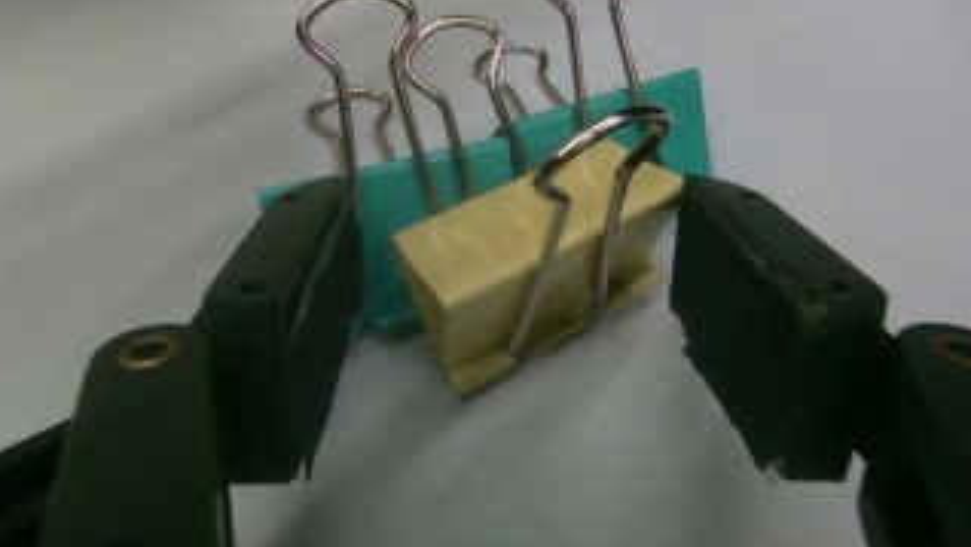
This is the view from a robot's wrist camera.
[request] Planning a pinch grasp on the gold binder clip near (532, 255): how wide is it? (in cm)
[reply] 4.0 centimetres
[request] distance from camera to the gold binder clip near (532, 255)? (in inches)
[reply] 3.4 inches.
